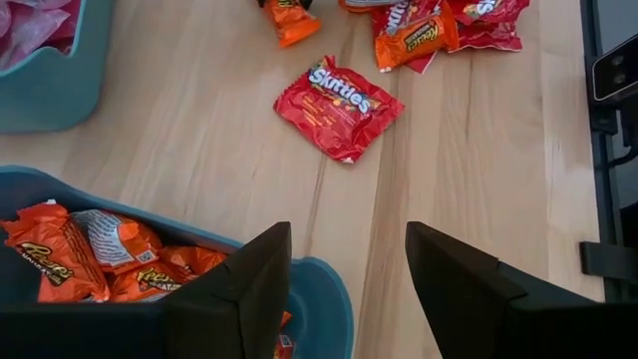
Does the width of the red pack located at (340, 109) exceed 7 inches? No.
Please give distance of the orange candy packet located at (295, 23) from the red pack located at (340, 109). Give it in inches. A straight line from the orange candy packet located at (295, 23) to the red pack located at (340, 109) would be 3.6 inches long.
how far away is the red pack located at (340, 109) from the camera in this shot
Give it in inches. From where the picture was taken, the red pack located at (340, 109) is about 10.3 inches away.
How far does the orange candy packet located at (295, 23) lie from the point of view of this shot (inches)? The distance from the camera to the orange candy packet located at (295, 23) comes out to 11.1 inches.
